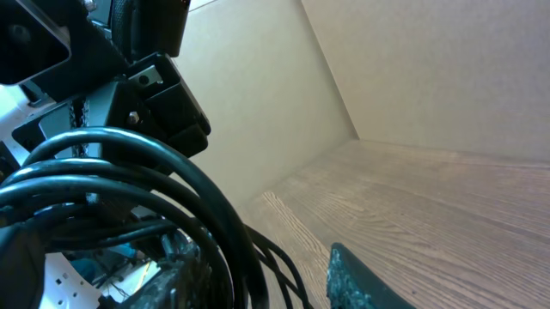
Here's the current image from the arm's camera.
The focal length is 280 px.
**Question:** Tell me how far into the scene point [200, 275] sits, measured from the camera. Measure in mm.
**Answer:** 77

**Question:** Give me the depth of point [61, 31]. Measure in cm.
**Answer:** 14.2

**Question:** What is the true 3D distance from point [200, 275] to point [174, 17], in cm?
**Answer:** 20.8

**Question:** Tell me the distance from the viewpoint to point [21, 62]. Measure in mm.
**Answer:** 141

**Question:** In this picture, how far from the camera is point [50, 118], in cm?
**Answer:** 15.1

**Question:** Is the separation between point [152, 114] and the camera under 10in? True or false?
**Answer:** True

